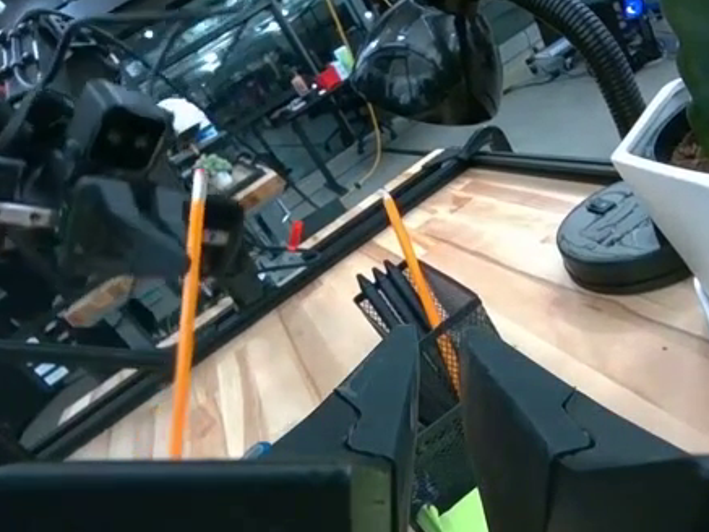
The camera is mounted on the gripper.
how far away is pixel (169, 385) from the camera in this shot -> Roughly 28.5 in.
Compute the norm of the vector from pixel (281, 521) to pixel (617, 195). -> ~18.2 in
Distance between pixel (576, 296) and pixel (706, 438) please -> Best guess: 6.5 in.
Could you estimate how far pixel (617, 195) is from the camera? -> The depth is 17.0 in.
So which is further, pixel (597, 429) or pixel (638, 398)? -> Pixel (638, 398), it's more distant.
